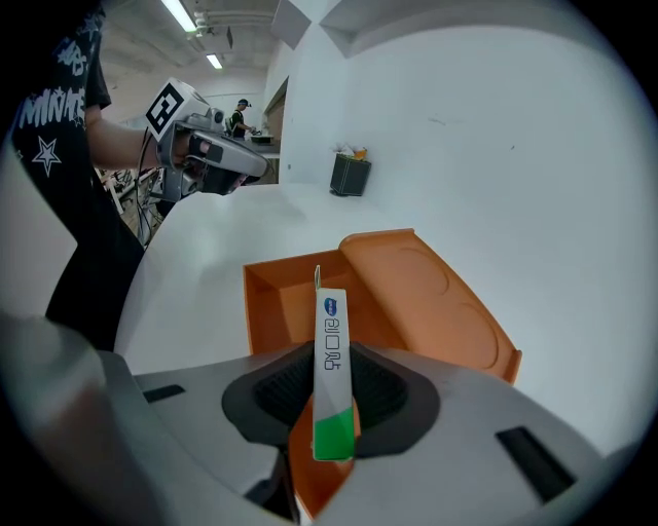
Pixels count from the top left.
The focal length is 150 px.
How much distance separates the camera from the spot at pixel (407, 137)?
[A] 595mm [B] 326mm
B
The spot at pixel (435, 162) is how far from the camera?
[A] 144mm [B] 284mm
B
Let me know the depth of the spot at pixel (349, 241).
[A] 939mm [B] 93mm [C] 434mm [D] 200mm
D
